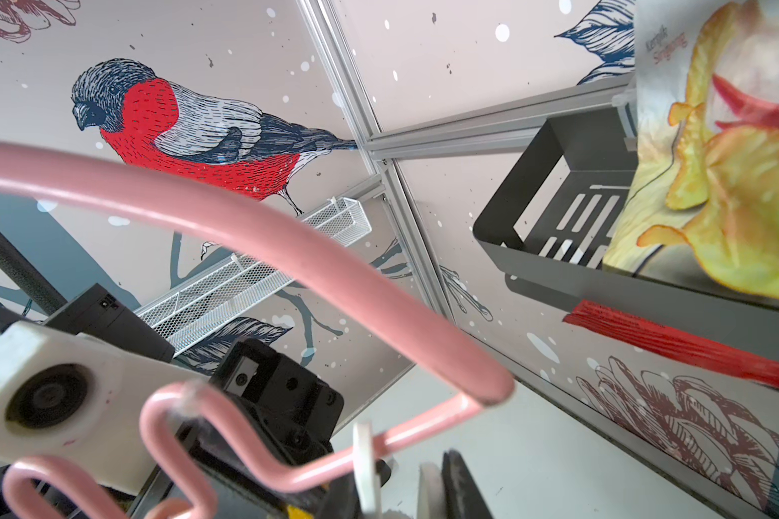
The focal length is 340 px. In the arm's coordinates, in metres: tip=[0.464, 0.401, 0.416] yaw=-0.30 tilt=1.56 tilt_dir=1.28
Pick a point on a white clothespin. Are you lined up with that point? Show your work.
White clothespin: pixel (370, 474)
Spot straight below the gripper: (401, 465)
Gap right in the picture ≈ 0.001 m
Gap up in the picture ≈ -0.016 m
Picture right, in the arm's axes = (cos(yaw), sin(yaw)) = (cos(-0.30), sin(-0.30)) = (0.955, -0.296)
Picture up, in the arm's axes = (-sin(yaw), cos(yaw)) = (0.296, 0.955)
Move = gap right × picture right + gap up × picture up = 0.001 × (0.955, -0.296) + (-0.016) × (0.296, 0.955) = (-0.004, -0.016) m
Target = tip + move = (0.464, 0.401) + (-0.004, -0.016) = (0.460, 0.385) m
Distance to move = √((-0.004)² + (-0.016)²) = 0.016 m
Lined up (within 0.02 m)? 0.016 < 0.02, so yes
